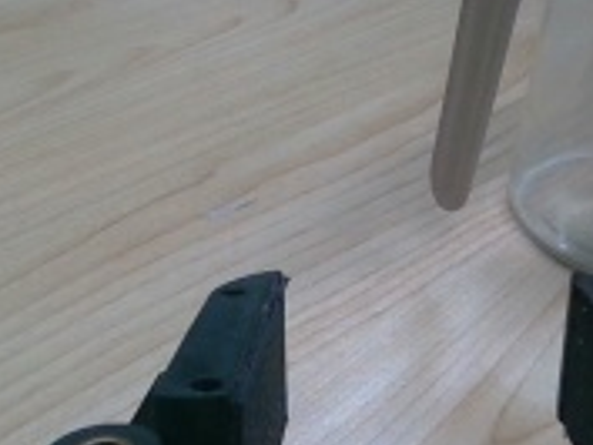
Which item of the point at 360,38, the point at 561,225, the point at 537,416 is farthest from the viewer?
the point at 360,38

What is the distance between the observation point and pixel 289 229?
0.22 m

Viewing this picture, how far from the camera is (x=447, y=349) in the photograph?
178 mm

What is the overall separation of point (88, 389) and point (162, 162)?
0.319ft

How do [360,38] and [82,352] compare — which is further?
[360,38]

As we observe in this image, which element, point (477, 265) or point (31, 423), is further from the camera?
point (477, 265)

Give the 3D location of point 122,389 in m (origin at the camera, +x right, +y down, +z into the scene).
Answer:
(-0.040, 0.039, 0.170)

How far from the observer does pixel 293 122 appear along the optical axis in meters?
0.27

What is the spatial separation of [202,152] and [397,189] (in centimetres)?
6.7

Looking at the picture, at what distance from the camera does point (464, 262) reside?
8.08 inches

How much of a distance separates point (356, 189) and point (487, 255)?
0.05 m

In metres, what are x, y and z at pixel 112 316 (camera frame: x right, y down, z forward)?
(-0.047, 0.024, 0.189)

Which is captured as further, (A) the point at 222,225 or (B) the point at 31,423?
(A) the point at 222,225

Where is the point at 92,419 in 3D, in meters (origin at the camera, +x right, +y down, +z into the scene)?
(-0.045, 0.044, 0.163)

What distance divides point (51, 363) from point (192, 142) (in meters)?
0.10

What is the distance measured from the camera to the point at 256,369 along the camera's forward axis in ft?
0.26

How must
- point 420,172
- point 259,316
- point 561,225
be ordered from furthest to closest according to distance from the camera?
point 420,172
point 561,225
point 259,316

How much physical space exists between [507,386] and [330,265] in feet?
0.20

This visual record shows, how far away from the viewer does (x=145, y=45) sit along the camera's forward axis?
32.0cm

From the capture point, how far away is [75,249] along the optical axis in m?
0.21

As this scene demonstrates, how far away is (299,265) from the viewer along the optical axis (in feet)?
0.67

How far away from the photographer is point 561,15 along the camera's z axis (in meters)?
0.18
